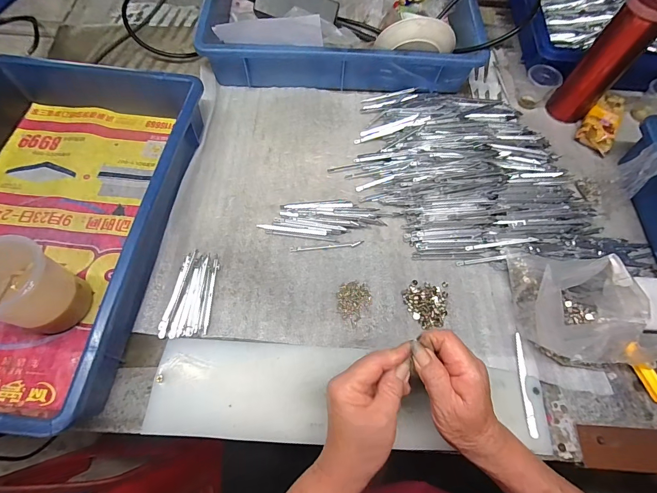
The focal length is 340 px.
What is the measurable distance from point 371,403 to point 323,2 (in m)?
0.56

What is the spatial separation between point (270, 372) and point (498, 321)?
26.6 centimetres

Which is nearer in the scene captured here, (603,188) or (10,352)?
(10,352)

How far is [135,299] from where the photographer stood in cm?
37.2

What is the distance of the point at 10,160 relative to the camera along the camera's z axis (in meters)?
0.45

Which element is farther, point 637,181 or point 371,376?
point 637,181

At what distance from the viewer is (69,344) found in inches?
14.25

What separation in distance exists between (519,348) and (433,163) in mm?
249

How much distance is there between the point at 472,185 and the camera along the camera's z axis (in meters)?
0.44

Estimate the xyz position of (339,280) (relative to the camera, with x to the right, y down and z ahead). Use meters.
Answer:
(0.013, 0.042, 0.413)

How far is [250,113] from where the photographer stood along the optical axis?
52.3 cm

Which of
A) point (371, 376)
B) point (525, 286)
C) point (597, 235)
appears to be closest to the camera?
point (371, 376)

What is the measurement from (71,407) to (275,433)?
0.17 meters

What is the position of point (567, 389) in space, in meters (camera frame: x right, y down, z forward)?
(0.259, 0.155, 0.366)

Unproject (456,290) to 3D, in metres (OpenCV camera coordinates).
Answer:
(0.155, 0.054, 0.411)

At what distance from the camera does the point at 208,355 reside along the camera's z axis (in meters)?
0.36

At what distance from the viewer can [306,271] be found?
16.44 inches

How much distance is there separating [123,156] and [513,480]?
56.4 centimetres

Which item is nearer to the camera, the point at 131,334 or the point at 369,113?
the point at 131,334

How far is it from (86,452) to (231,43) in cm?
95.8

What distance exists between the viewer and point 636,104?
21.41 inches

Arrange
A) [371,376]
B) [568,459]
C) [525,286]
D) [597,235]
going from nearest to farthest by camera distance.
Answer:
[371,376], [568,459], [525,286], [597,235]

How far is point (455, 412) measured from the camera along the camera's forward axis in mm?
267
